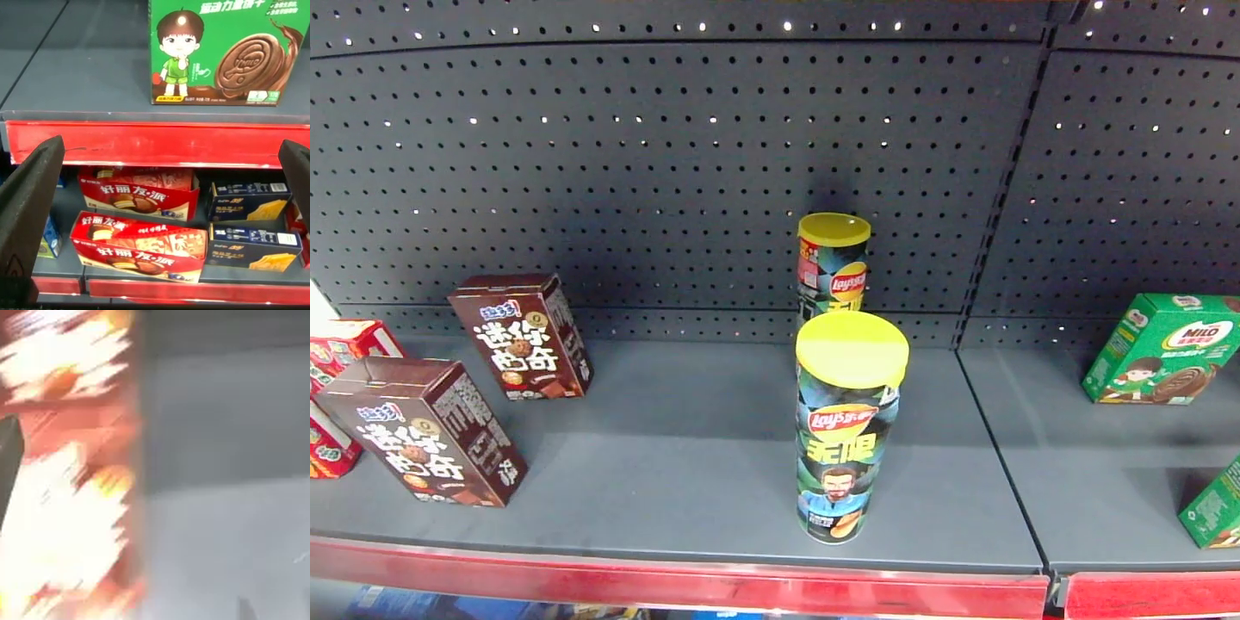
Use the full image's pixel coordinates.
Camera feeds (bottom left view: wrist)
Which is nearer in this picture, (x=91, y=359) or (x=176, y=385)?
(x=91, y=359)

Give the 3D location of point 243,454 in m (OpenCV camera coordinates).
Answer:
(0.070, -0.008, 0.410)

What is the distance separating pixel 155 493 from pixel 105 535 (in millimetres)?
115

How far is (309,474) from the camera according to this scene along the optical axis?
1.305ft

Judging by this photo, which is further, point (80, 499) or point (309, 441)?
point (309, 441)

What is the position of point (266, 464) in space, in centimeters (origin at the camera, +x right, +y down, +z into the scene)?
(8.7, -0.1, 40.4)

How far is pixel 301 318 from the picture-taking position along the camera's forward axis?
503 mm

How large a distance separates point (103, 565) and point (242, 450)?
0.547 ft

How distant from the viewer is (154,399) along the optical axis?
452mm

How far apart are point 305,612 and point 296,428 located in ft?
0.536

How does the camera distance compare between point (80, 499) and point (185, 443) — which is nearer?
point (80, 499)

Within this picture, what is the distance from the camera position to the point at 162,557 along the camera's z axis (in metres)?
0.350

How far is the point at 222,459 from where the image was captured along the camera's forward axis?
406 millimetres

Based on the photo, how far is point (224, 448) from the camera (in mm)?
414

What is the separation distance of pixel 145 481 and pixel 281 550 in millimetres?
108

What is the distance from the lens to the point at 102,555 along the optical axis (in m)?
0.287

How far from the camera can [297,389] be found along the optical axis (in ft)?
1.513
